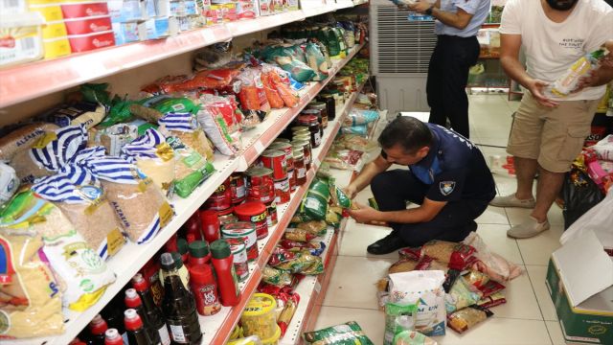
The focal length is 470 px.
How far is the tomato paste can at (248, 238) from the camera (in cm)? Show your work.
Endpoints: (221, 226), (257, 257)
Actual span ≈ 18.0 cm
Span in the image = √((257 - 221)² + (257 - 226)²) = 48 px
Distance = focal length · actual span / span in the image = 470 · 18.0 / 48 = 176.2 cm
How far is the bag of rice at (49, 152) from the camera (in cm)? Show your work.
Endpoints: (18, 175), (86, 126)
Actual span ≈ 20.6 cm
Span in the image = √((86 - 18)² + (175 - 126)²) = 84 px
Distance = focal length · actual span / span in the image = 470 · 20.6 / 84 = 115.3 cm
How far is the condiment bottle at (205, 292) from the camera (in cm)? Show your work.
Endpoints: (197, 264), (212, 315)
Actual span ≈ 16.8 cm
Span in the image = √((212 - 197)² + (315 - 264)²) = 53 px
Distance = focal length · actual span / span in the image = 470 · 16.8 / 53 = 149.0 cm
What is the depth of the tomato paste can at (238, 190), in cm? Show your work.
Endpoints: (237, 172), (240, 202)
Actual span ≈ 12.7 cm
Span in the image = √((240 - 237)² + (202 - 172)²) = 30 px
Distance = focal length · actual span / span in the image = 470 · 12.7 / 30 = 199.0 cm
